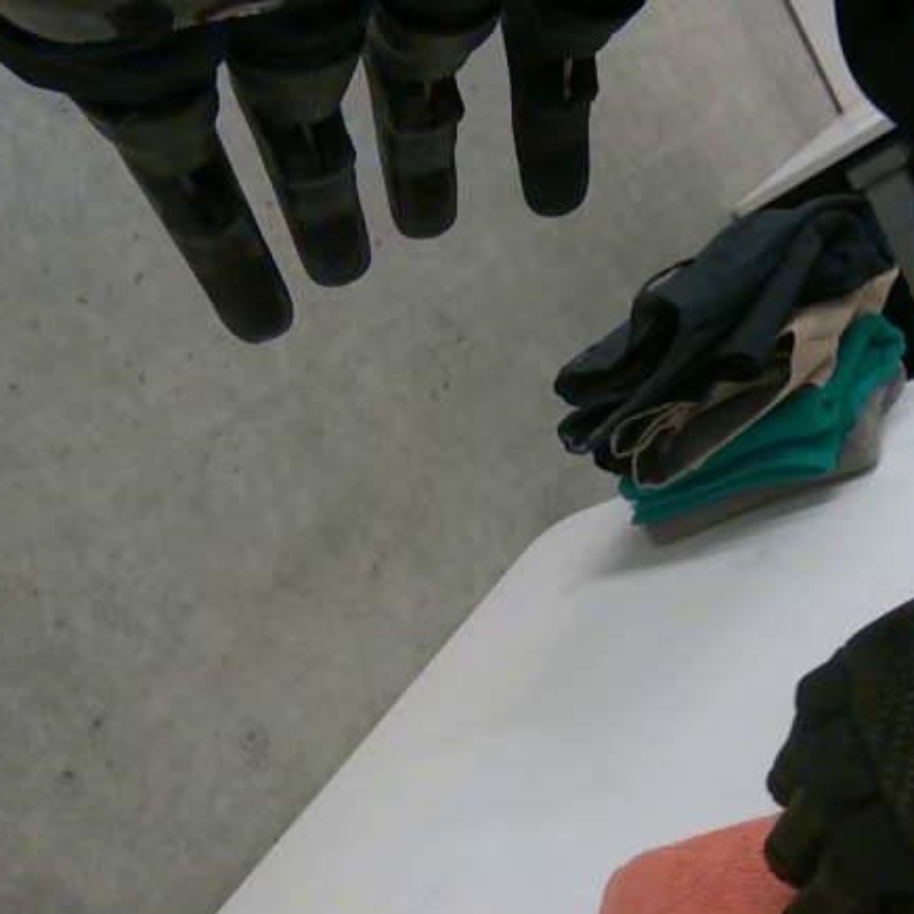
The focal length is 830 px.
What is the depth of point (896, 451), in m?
0.604
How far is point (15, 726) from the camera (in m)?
0.565
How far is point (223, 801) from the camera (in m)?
0.651
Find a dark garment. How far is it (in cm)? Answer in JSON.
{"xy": [703, 325], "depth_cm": 56.9}
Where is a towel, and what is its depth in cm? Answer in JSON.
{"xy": [692, 906], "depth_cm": 28.7}
